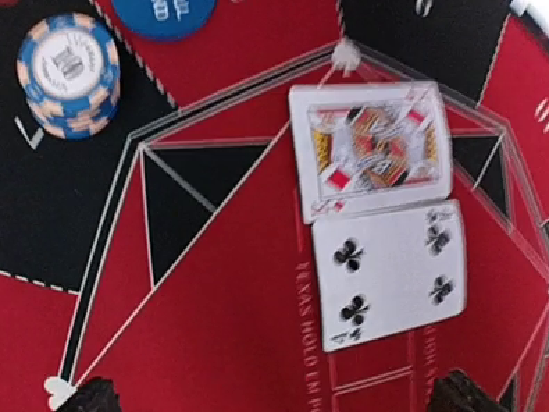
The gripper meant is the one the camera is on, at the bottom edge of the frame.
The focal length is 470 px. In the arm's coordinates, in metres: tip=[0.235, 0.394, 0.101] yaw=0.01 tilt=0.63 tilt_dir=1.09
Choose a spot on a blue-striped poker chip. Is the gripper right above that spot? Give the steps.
Blue-striped poker chip: at (67, 63)
Going straight down, the gripper lands at: (194, 309)
Gap right in the picture ≈ -0.052 m
Gap up in the picture ≈ 0.098 m
Picture right, in the arm's axes = (cos(yaw), sin(yaw)) = (cos(0.01), sin(0.01)) = (1.000, 0.010)
Picture up, in the arm's axes = (-sin(yaw), cos(yaw)) = (-0.010, 1.000)
Move = gap right * picture right + gap up * picture up = -0.052 * (1.000, 0.010) + 0.098 * (-0.010, 1.000) = (-0.053, 0.097) m
New position = tip + move = (0.235, 0.394) + (-0.053, 0.097) = (0.182, 0.491) m
Length of the move = sqrt((-0.053)^2 + 0.097^2) = 0.111 m
Lined up (within 0.02 m)? 0.111 >= 0.02, so no
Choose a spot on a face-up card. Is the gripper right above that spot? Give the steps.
Face-up card: at (392, 276)
Going straight down, the gripper lands at: (194, 309)
Gap right in the picture ≈ 0.095 m
Gap up in the picture ≈ 0.007 m
Picture right, in the arm's axes = (cos(yaw), sin(yaw)) = (cos(0.01), sin(0.01)) = (1.000, 0.010)
Picture up, in the arm's axes = (-sin(yaw), cos(yaw)) = (-0.010, 1.000)
Move = gap right * picture right + gap up * picture up = 0.095 * (1.000, 0.010) + 0.007 * (-0.010, 1.000) = (0.095, 0.008) m
New position = tip + move = (0.235, 0.394) + (0.095, 0.008) = (0.330, 0.402) m
Length of the move = sqrt(0.095^2 + 0.008^2) = 0.095 m
Lined up (within 0.02 m)? 0.095 >= 0.02, so no
